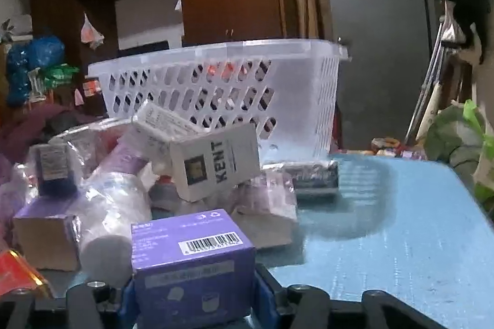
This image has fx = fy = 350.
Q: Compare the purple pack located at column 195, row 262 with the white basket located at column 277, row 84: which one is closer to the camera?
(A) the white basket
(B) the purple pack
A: B
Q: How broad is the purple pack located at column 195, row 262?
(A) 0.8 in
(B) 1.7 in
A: B
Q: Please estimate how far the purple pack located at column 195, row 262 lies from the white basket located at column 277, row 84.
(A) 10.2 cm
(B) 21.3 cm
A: B
